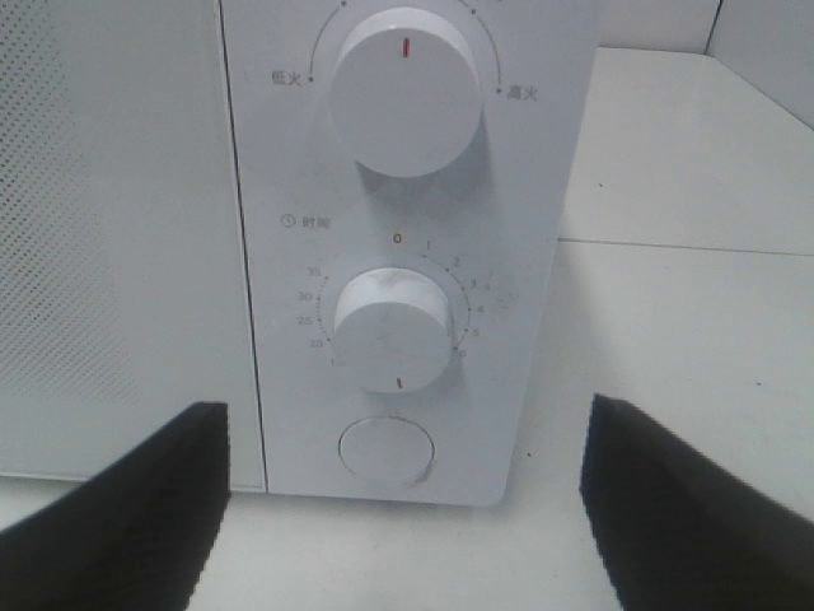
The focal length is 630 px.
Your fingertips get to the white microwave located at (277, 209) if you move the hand 4 centimeters left, 3 centimeters up and 8 centimeters forward.
